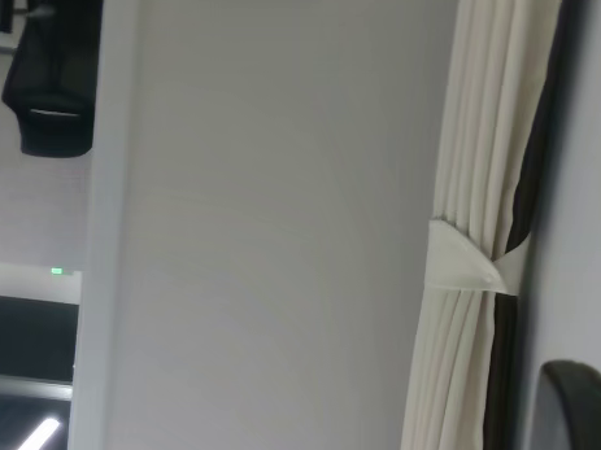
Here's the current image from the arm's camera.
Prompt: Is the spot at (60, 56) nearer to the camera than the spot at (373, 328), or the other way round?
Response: spot at (373, 328)

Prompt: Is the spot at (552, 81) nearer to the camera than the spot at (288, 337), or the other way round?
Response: spot at (552, 81)

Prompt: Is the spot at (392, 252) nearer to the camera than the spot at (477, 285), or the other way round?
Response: spot at (477, 285)

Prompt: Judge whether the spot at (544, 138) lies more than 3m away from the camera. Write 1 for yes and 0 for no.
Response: 0

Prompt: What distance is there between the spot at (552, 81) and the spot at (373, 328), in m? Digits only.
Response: 0.58

